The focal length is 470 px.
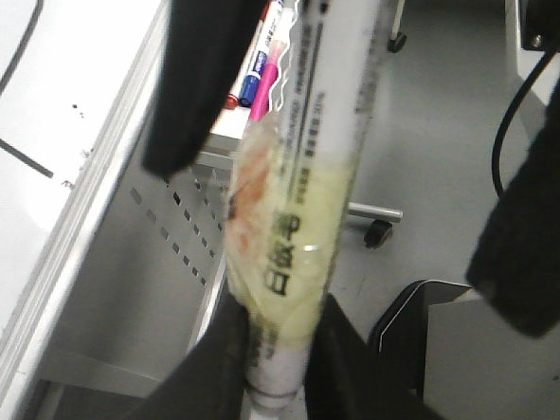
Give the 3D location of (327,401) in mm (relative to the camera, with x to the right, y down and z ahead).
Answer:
(8, 34, 85)

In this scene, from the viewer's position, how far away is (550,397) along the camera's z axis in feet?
1.719

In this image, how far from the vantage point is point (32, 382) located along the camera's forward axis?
0.225 metres

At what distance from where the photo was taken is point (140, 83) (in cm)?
27.8

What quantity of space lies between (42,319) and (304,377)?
0.564 feet

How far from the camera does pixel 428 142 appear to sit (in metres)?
1.270

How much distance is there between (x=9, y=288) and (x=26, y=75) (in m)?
0.108

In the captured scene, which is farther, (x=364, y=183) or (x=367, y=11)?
(x=364, y=183)

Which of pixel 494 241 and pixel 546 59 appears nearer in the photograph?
pixel 494 241

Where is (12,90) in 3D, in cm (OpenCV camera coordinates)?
(-13.5, -6.1, 23.7)

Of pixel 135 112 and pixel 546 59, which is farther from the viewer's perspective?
pixel 546 59

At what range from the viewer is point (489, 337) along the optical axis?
666 millimetres

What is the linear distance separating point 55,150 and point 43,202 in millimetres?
29

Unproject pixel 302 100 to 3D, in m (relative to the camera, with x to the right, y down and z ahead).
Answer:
(0.004, -0.021, 0.090)

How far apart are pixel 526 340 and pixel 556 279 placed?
590 millimetres

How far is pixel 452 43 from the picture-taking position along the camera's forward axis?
1408mm

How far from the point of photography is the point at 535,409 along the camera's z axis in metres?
0.540

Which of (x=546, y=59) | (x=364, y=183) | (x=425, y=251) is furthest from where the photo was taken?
(x=364, y=183)

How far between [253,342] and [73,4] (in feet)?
0.789

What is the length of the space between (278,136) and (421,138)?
125.4 cm

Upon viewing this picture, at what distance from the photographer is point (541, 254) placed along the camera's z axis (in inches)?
3.22

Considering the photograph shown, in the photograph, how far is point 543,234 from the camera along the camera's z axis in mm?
82

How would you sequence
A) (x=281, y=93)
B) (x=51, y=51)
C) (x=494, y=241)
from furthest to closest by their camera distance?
1. (x=281, y=93)
2. (x=51, y=51)
3. (x=494, y=241)
